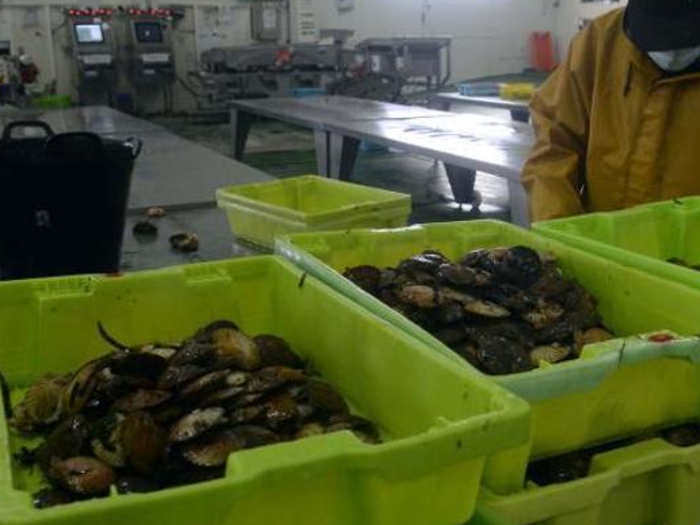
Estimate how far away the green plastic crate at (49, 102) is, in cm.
854.7
